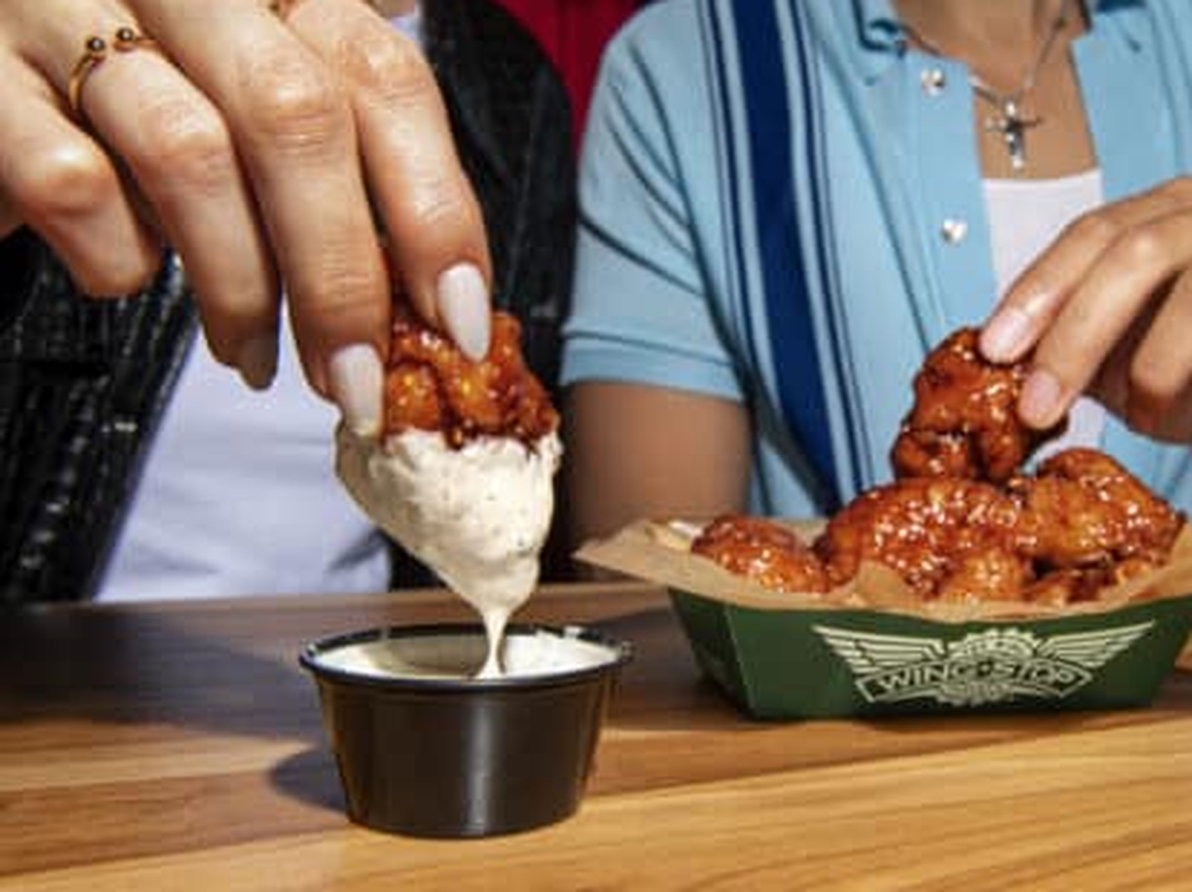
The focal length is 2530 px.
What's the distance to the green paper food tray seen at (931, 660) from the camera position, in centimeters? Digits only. 58.3
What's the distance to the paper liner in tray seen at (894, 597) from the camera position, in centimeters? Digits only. 59.3
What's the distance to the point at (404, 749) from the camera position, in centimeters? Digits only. 49.8
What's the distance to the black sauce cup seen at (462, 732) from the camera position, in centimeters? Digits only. 49.7
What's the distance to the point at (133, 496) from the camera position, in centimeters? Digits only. 84.7
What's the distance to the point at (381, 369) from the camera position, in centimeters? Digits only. 50.7
